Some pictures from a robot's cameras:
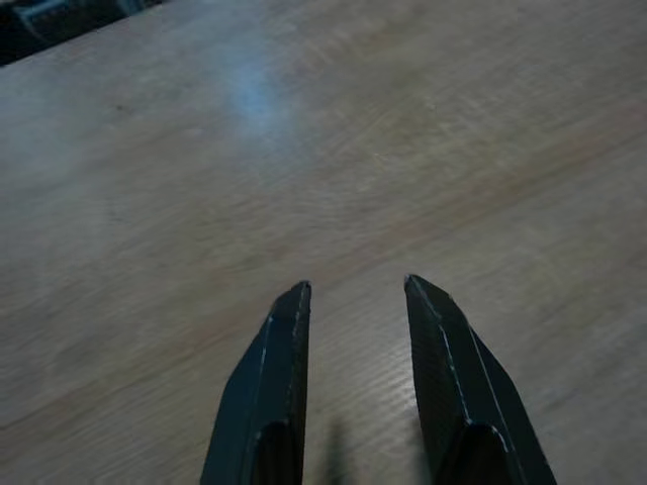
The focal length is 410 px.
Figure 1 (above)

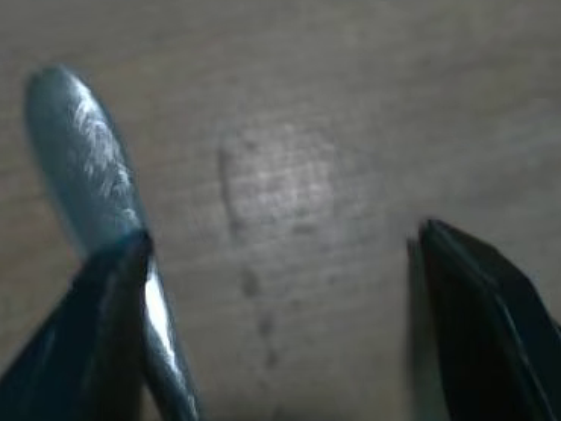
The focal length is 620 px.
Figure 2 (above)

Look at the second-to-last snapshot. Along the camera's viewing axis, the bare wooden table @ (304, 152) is 0.28 m out.
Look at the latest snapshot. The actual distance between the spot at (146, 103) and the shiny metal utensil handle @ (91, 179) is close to 0.02 m.
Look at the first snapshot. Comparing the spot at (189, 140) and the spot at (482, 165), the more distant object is the spot at (189, 140).
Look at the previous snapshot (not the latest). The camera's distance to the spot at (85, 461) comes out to 0.19 m.
